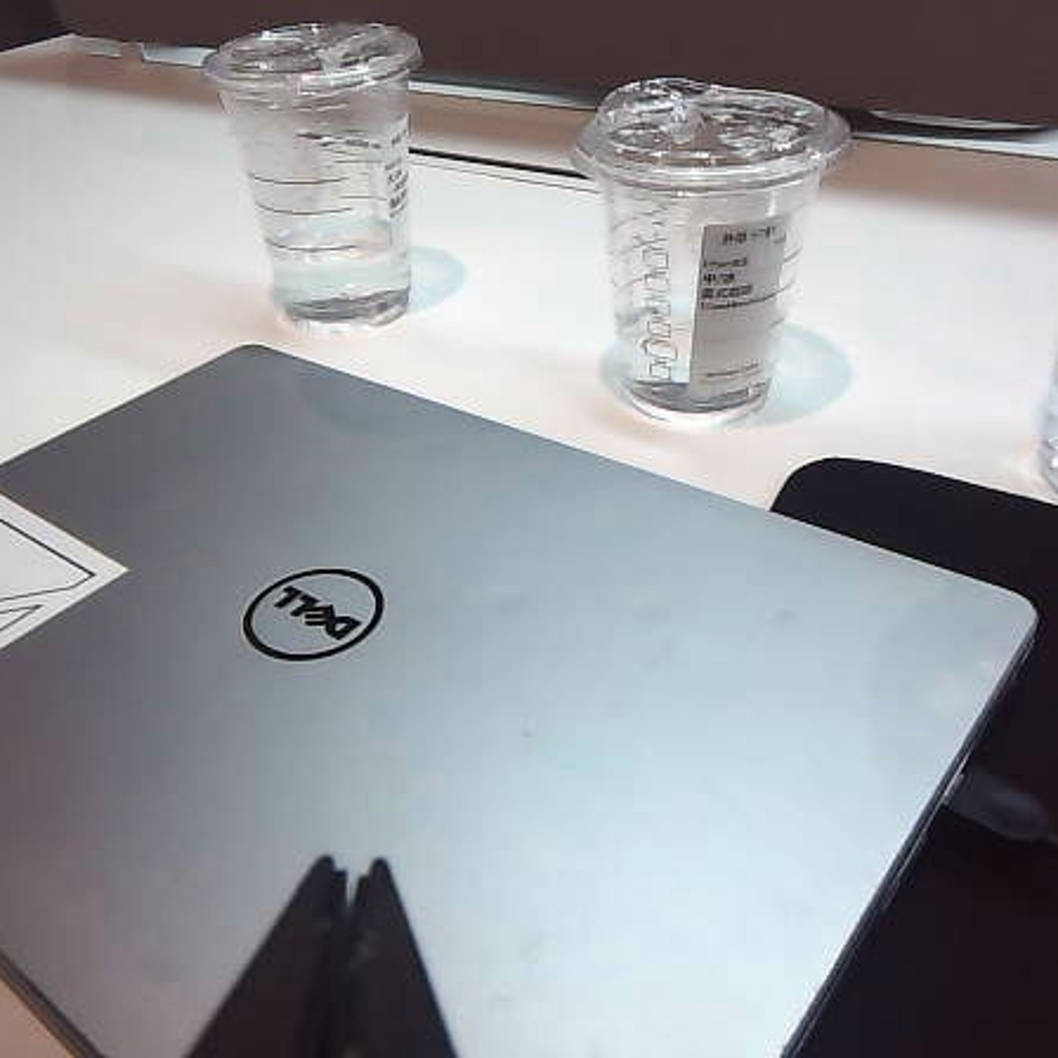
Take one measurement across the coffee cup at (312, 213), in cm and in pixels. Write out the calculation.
Real span ≈ 13.2 cm
Endpoints: (312, 24), (312, 322)
Span in pixels = 322 − 24 = 298 px
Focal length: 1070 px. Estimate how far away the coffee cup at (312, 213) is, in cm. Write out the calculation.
Distance from the camera = focal length × real span / span in pixels = 1070 × 13.2 / 298 = 47.4 cm
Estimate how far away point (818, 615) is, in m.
0.285
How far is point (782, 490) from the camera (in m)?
0.370
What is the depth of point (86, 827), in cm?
24.7
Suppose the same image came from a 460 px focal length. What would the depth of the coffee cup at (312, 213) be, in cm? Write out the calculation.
Distance from the camera = focal length × real span / span in pixels = 460 × 13.2 / 298 = 20.4 cm
